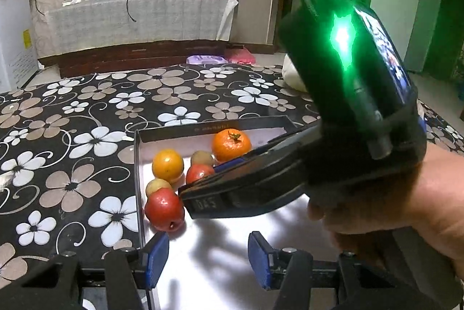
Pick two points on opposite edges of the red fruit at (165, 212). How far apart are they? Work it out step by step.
Actual size ≈ 3.6 cm
Opposite edges: (153, 193), (177, 229)
Apparent size = sqrt((177 - 153)^2 + (229 - 193)^2) = 43 px
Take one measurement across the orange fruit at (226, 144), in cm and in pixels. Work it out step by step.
Actual size ≈ 4.0 cm
Opposite edges: (212, 151), (247, 136)
Apparent size = sqrt((247 - 212)^2 + (151 - 136)^2) = 38 px
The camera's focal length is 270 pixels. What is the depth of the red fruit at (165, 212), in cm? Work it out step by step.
Distance = focal length * actual size / apparent size = 270 * 3.6 / 43 = 22.6 cm
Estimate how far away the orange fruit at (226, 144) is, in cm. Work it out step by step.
Distance = focal length * actual size / apparent size = 270 * 4.0 / 38 = 28.4 cm
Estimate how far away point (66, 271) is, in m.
0.078
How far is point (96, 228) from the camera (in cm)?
22.9
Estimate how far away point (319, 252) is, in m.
0.218
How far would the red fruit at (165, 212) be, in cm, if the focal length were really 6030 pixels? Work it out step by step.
Distance = focal length * actual size / apparent size = 6030 * 3.6 / 43 = 504.8 cm
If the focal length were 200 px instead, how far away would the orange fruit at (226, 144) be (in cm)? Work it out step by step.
Distance = focal length * actual size / apparent size = 200 * 4.0 / 38 = 21.1 cm
